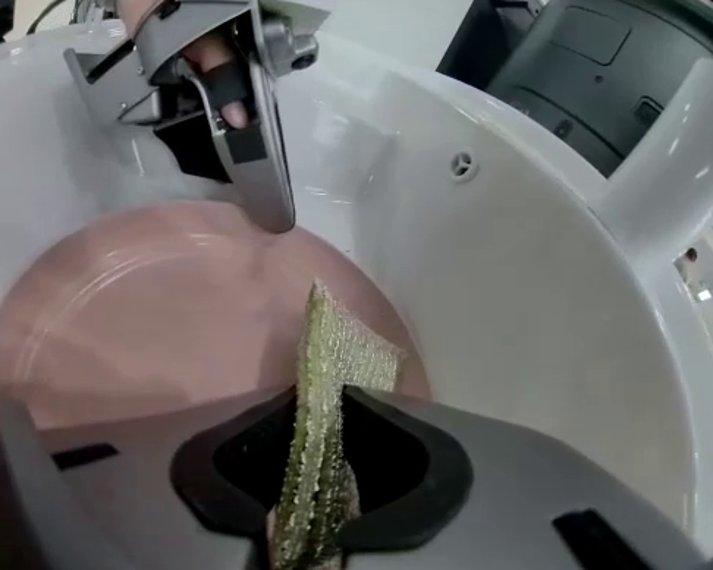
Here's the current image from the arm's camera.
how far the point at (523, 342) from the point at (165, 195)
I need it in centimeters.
It comes to 27.7 cm.

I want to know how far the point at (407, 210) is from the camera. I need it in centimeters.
Depth: 18.2 cm.

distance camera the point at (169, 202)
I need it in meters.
Approximately 0.106 m.

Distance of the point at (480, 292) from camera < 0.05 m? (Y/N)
N

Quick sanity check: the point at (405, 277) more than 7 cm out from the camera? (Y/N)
Y

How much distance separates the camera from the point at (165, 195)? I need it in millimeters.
Estimated at 144 mm.

